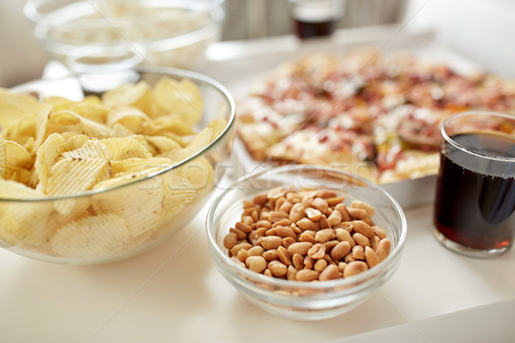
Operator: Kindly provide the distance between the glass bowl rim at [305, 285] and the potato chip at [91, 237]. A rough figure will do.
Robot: Approx. 14 cm
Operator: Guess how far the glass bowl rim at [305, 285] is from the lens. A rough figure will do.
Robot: Approx. 39 cm
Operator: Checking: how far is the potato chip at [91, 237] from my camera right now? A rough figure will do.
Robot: Approx. 43 cm
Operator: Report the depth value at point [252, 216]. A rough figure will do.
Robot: Approx. 47 cm
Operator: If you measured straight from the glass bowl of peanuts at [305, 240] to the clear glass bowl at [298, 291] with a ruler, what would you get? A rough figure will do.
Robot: Approx. 5 cm
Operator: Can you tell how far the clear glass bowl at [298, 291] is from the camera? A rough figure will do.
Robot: Approx. 40 cm
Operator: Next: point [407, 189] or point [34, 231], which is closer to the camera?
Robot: Point [34, 231]
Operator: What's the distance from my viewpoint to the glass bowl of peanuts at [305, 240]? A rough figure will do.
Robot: Approx. 44 cm
